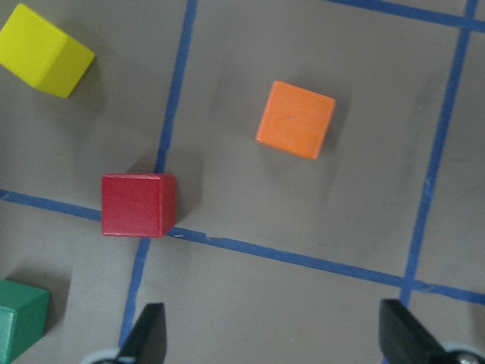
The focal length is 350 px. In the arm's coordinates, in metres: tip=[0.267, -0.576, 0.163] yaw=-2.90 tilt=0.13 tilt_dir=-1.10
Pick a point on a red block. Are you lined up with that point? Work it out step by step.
Red block: at (137, 201)
Spot straight below the gripper: (263, 246)
Gap right in the picture: about -0.099 m
Gap up in the picture: about 0.046 m
Picture right, in the arm's axes = (cos(yaw), sin(yaw)) = (cos(-2.90), sin(-2.90)) = (-0.971, -0.239)
Picture up, in the arm's axes = (-sin(yaw), cos(yaw)) = (0.239, -0.971)
Move = gap right * picture right + gap up * picture up = -0.099 * (-0.971, -0.239) + 0.046 * (0.239, -0.971) = (0.107, -0.021) m
Goal = tip + move = (0.267, -0.576) + (0.107, -0.021) = (0.374, -0.597) m
Distance to move = sqrt(0.107^2 + (-0.021)^2) = 0.109 m
Lined up (within 0.02 m)? 0.109 >= 0.02, so no
